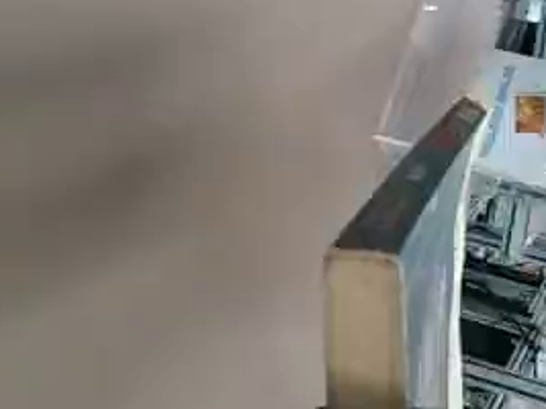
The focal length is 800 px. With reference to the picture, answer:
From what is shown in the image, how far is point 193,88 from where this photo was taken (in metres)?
0.646

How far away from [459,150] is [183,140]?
483 millimetres

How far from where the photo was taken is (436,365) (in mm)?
161

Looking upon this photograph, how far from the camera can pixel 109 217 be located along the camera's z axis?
0.598 m

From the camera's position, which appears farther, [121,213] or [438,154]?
[121,213]

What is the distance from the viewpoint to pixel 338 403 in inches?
4.99

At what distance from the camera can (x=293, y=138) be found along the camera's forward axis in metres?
0.809

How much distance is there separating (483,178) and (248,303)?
37.9 centimetres

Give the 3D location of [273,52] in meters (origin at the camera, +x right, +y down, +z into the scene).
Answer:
(0.002, -0.139, 0.734)

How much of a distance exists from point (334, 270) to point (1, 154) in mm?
415

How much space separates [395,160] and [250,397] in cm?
38.9

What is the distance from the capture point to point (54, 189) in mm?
543

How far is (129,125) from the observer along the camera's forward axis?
59.3cm

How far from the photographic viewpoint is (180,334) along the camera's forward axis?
2.350ft

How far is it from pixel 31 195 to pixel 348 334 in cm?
43.7

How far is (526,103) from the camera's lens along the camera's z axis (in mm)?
999

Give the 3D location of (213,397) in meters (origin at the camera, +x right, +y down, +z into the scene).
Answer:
(-0.054, 0.187, 0.796)

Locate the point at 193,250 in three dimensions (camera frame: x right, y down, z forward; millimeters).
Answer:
(-65, 39, 704)

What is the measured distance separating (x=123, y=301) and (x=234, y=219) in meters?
0.149
